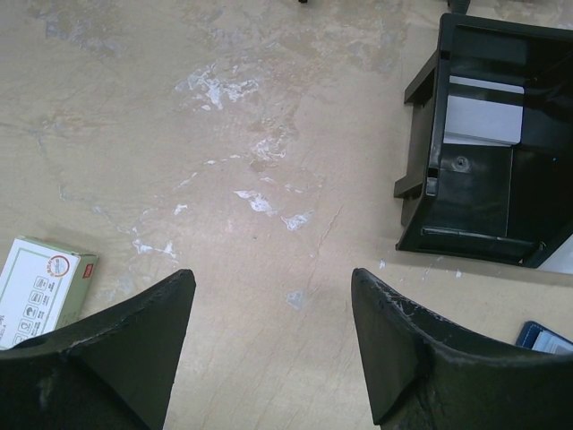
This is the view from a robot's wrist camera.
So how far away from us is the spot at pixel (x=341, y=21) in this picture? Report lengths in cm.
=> 33.6 centimeters.
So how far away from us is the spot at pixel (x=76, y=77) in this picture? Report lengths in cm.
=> 32.9 centimeters.
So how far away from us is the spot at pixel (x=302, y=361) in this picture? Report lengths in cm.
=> 30.9 centimeters.
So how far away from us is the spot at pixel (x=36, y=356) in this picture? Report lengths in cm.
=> 5.8 centimeters.
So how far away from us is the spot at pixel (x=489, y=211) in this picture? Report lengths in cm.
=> 32.1 centimeters.
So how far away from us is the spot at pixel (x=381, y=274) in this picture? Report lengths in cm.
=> 31.7 centimeters.
